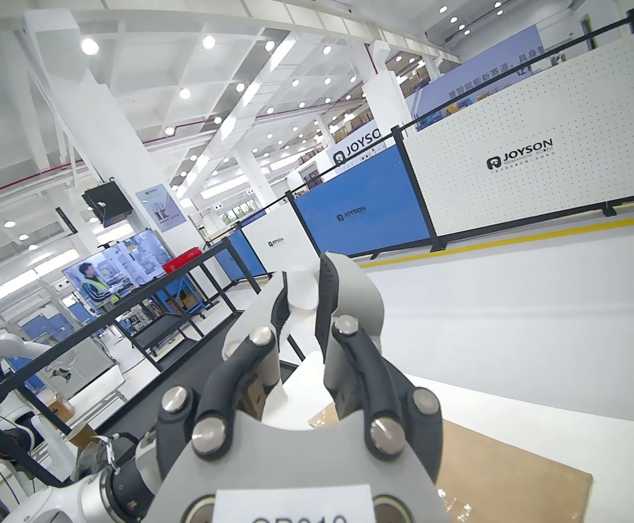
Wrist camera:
Quick one: depth of the spot at 515,209 in millimeters? -> 1799
The spot at 165,235 and the spot at 378,424: which of them is farther from the lens? -> spot at 165,235
The spot at 107,320 and the spot at 312,207: distance in millimeters? -> 2472
Is the spot at 405,505 less than 110 mm from the camera? Reply YES or NO. -> YES.
